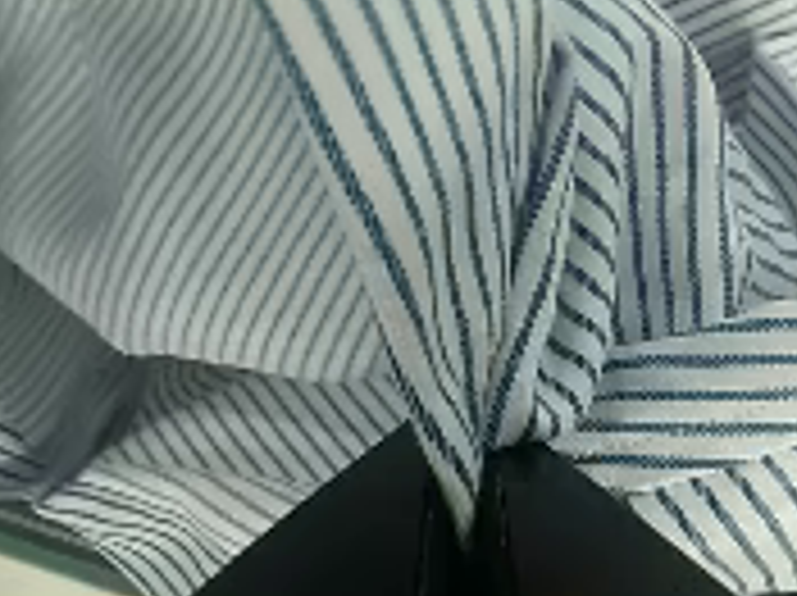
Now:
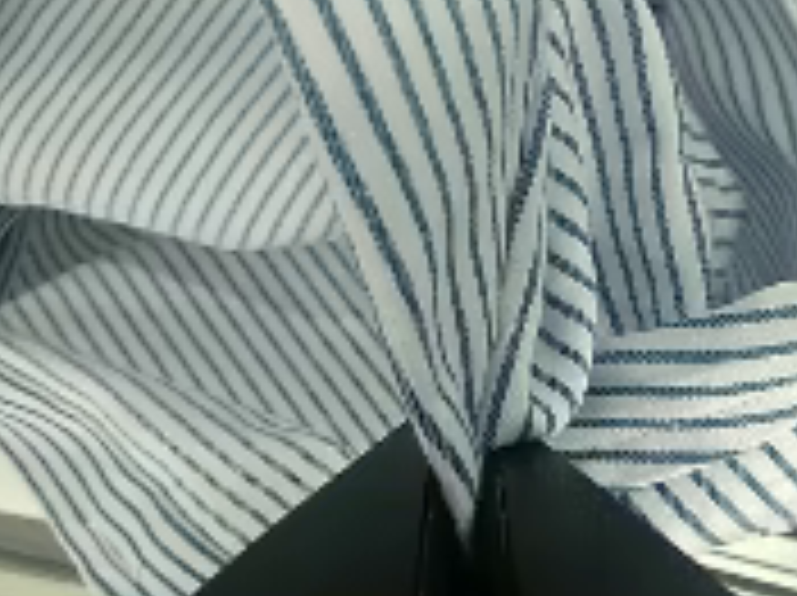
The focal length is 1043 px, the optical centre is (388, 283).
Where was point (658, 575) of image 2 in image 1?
on the gripper
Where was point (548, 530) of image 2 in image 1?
on the gripper
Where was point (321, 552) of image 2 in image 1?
on the gripper
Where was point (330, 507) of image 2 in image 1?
on the gripper
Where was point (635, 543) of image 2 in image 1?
on the gripper
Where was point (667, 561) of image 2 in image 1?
on the gripper
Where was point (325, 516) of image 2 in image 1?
on the gripper
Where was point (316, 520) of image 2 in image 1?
on the gripper
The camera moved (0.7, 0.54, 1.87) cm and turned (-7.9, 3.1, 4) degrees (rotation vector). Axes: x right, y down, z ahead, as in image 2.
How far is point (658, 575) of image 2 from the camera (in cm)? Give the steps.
Same point in image 1: it moves with the camera, so can't triangulate
Depth ≈ 10.8 cm
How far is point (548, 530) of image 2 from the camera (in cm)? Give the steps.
Same point in image 1: it moves with the camera, so can't triangulate
Depth ≈ 12.1 cm
